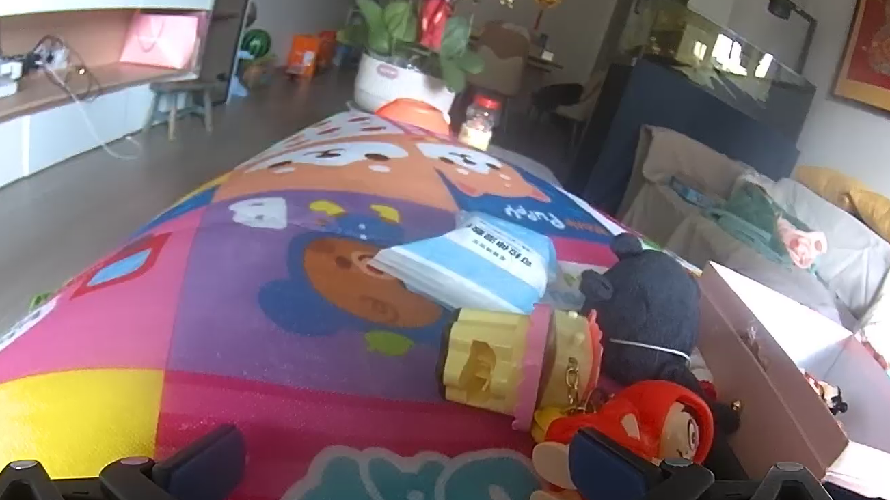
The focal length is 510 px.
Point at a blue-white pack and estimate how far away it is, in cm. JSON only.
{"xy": [471, 265], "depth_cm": 26.6}
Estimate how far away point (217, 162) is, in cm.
182.5
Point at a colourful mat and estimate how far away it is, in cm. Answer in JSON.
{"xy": [128, 334], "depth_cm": 18.7}
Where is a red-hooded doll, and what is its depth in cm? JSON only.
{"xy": [641, 423], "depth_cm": 18.1}
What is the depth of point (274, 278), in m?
0.25
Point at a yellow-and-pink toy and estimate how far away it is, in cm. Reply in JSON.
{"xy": [498, 361], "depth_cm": 20.1}
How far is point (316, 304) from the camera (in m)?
0.25
